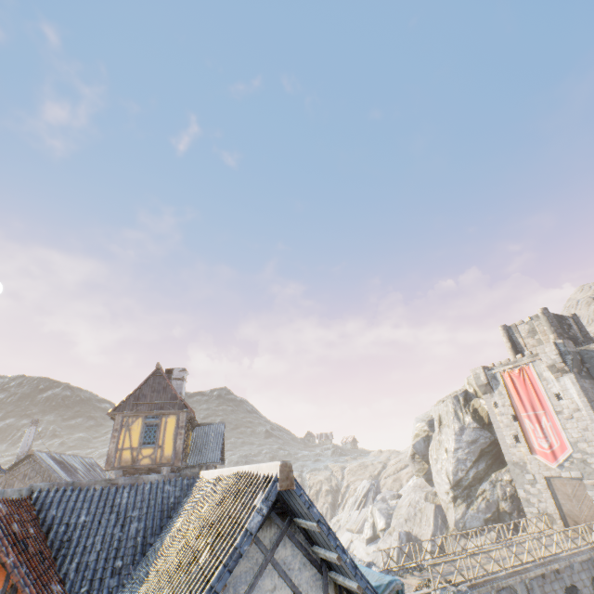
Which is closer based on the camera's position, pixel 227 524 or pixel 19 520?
pixel 227 524

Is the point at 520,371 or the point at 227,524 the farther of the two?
the point at 520,371

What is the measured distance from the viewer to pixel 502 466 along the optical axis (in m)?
32.0

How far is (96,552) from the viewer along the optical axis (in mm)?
7340

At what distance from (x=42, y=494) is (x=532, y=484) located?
37.0m

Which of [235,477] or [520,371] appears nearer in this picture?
[235,477]

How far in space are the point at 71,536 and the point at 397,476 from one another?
69185 mm

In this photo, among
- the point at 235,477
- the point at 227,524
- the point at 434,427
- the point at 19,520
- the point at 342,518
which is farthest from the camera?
the point at 342,518

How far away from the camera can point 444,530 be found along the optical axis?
34.9 meters

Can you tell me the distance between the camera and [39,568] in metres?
6.15

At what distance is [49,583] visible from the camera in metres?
6.13

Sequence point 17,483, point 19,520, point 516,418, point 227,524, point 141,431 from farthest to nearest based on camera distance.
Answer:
point 516,418 → point 17,483 → point 141,431 → point 19,520 → point 227,524

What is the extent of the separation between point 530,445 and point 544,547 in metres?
11.0

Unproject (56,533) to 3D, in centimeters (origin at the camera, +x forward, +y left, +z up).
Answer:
(750, 609, -597)

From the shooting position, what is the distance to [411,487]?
44844mm

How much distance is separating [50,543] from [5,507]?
1.80 meters

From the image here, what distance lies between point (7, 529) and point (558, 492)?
122 feet

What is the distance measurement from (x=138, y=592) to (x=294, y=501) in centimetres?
414

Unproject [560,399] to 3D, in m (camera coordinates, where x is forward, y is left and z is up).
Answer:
(27.84, -24.67, -9.61)

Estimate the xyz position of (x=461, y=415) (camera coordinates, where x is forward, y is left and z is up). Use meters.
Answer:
(36.38, -20.18, -14.49)

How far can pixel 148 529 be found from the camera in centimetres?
812

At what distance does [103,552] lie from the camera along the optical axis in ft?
24.3

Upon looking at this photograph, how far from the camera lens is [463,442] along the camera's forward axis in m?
34.7
